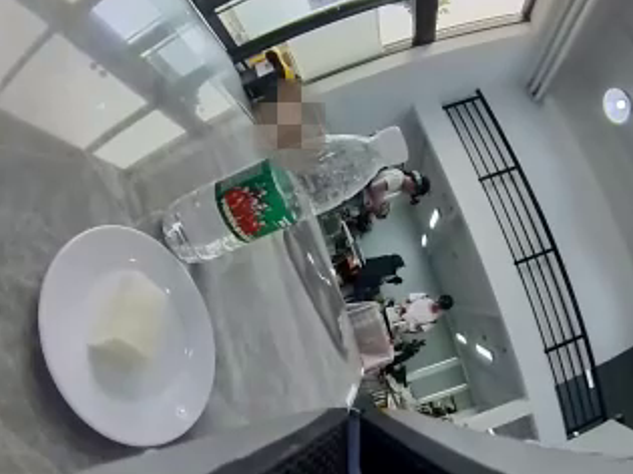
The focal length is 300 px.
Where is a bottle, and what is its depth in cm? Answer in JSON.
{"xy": [254, 203], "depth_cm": 24.8}
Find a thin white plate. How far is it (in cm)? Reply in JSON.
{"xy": [141, 406], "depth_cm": 17.6}
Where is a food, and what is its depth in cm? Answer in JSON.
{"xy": [125, 336], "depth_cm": 18.3}
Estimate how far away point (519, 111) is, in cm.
477.6
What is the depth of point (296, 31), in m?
3.15
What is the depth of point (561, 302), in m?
4.32
